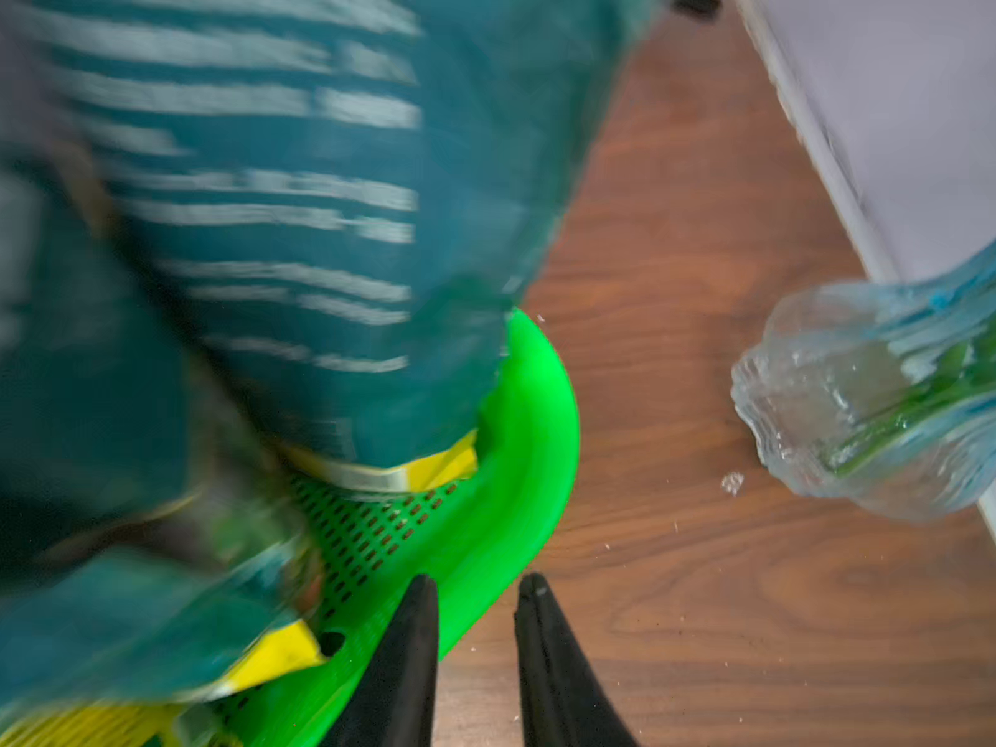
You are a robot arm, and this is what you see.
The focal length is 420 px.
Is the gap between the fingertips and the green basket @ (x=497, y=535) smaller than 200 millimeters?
yes
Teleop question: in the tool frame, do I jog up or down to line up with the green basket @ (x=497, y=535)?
down
